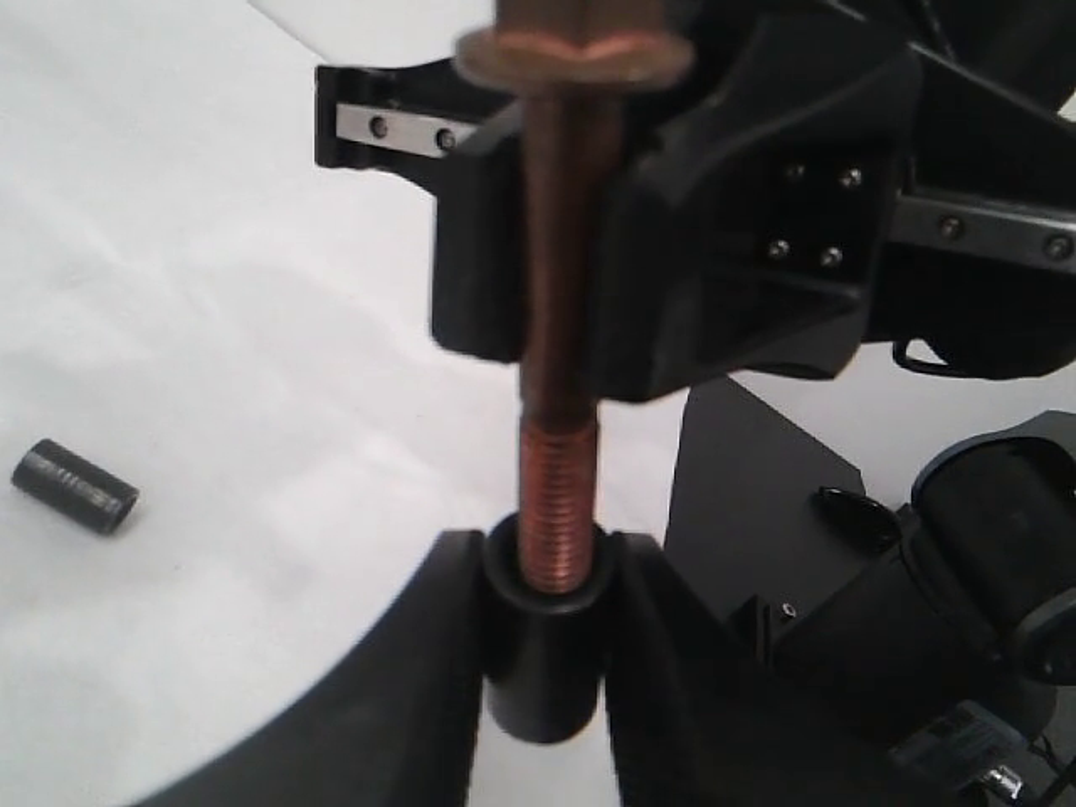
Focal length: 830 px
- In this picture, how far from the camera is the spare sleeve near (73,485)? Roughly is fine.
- 26 cm
